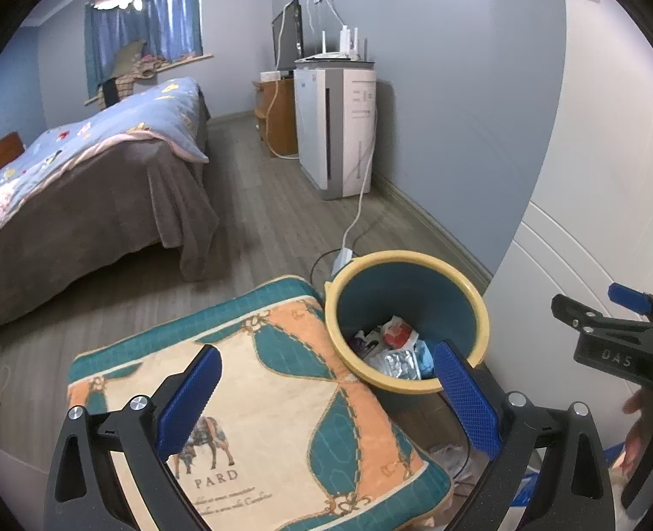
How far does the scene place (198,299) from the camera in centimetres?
74.3

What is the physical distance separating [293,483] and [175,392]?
268mm

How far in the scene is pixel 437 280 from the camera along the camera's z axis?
45.8cm

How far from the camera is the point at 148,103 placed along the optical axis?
67.2 cm

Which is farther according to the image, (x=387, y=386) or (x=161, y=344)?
(x=161, y=344)

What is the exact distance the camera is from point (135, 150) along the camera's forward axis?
545 mm

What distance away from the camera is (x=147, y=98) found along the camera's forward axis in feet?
3.44

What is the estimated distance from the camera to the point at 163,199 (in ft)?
2.05

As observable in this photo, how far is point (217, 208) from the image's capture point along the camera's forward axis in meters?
1.13

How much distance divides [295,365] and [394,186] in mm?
929

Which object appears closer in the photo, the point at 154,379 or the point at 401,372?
the point at 154,379

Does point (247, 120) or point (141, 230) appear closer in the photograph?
point (141, 230)

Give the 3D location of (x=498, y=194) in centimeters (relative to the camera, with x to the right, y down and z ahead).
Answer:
(46.7, -19.7, 59.0)

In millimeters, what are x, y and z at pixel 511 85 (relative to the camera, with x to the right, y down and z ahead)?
(446, -440, 407)

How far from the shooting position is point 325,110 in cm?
86.3

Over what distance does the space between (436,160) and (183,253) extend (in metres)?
0.88

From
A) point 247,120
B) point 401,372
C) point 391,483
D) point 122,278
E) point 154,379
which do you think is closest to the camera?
point 391,483

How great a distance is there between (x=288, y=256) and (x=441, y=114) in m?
0.69

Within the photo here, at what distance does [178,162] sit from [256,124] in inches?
79.14

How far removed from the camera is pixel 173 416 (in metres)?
0.06

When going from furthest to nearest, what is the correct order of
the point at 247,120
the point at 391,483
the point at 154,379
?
the point at 247,120 > the point at 154,379 > the point at 391,483

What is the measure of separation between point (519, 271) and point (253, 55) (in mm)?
3273

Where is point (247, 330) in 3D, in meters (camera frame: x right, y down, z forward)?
(-0.123, 0.101, 0.390)
